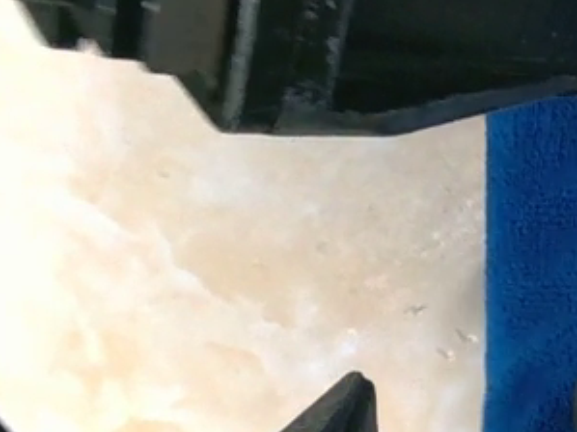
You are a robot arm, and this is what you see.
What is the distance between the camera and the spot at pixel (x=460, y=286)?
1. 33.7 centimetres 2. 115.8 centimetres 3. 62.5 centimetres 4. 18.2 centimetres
4.
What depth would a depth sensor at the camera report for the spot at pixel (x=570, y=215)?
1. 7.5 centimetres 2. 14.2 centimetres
2.
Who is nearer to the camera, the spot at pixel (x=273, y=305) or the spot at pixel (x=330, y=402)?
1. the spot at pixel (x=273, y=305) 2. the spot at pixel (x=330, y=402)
2.
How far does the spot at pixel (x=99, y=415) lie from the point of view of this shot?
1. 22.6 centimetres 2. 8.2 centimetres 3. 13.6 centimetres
1.
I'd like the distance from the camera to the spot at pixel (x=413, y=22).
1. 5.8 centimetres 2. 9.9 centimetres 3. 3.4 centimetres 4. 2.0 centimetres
2.
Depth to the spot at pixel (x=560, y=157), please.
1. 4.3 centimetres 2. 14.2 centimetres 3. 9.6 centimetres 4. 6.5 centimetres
2.
